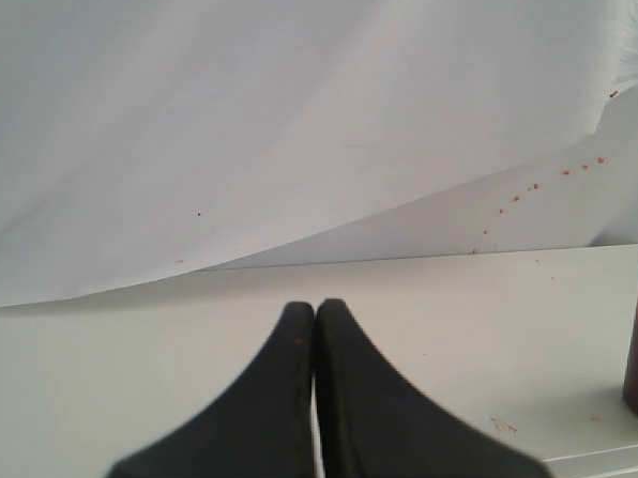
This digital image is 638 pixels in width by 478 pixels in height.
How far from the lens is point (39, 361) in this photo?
1.767ft

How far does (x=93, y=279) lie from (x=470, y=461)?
0.646m

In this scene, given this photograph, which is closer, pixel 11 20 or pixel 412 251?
pixel 11 20

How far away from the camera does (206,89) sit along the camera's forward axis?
57.7 centimetres

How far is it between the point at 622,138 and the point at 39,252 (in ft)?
2.417

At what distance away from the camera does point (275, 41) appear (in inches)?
21.94

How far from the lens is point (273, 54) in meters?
0.562

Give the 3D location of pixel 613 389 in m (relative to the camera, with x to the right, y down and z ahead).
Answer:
(0.247, 0.126, 0.457)

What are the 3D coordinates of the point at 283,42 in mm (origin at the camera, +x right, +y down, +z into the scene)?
(-38, -211, 558)

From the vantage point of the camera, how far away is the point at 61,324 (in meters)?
0.605

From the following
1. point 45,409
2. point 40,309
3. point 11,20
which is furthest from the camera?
point 40,309

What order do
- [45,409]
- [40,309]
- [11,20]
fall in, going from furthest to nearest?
[40,309]
[11,20]
[45,409]

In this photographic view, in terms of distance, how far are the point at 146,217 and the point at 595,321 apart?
50.8 cm

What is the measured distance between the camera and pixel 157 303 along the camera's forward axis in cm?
64.1

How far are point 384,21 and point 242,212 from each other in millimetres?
264

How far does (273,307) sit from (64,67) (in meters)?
0.353

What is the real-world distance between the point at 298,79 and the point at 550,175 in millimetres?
349

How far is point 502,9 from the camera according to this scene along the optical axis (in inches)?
21.78

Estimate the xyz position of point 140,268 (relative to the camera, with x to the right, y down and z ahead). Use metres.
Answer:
(-0.211, 0.035, 0.623)

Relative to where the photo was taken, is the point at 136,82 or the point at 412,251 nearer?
the point at 136,82

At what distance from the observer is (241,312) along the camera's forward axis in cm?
61.0

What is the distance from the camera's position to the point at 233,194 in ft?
2.014

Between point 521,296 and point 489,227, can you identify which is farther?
point 489,227
